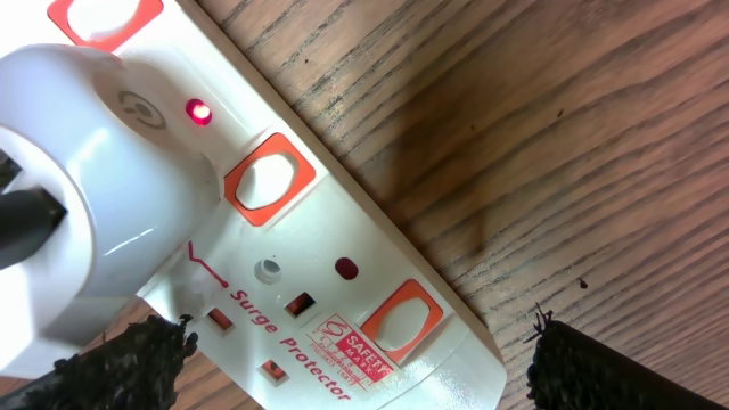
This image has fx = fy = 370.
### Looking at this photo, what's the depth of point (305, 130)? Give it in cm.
10.9 cm.

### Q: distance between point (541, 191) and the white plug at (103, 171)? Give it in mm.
113 mm.

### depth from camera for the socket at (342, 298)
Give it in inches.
4.0 in.

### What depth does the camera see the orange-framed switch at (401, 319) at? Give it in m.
0.104 m.

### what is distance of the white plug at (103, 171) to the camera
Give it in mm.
61 mm.

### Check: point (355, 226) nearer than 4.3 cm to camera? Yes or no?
No.

